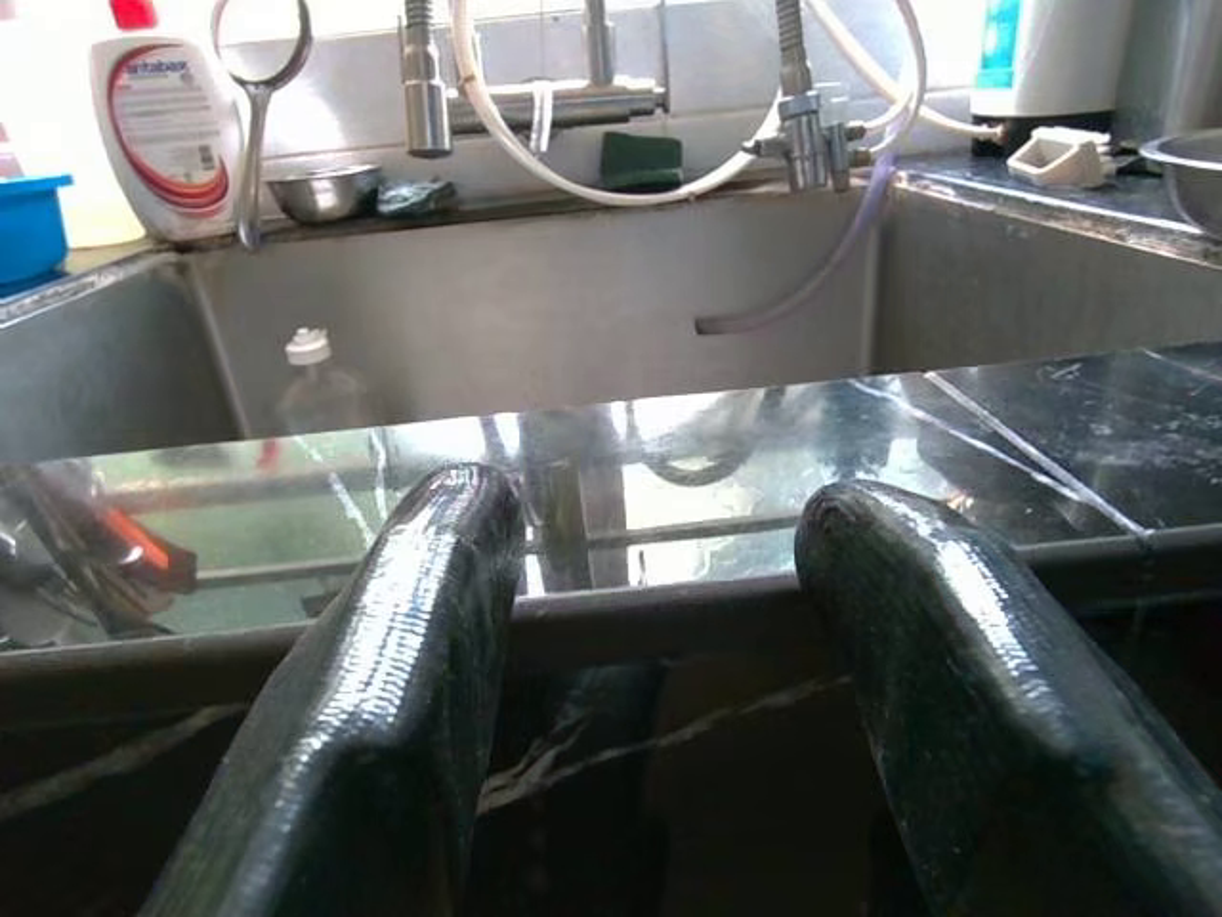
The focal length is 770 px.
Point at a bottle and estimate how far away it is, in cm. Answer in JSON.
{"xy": [163, 90], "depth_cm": 52.3}
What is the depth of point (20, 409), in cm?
39.5
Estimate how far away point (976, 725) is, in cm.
6.2
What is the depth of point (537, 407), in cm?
63.2
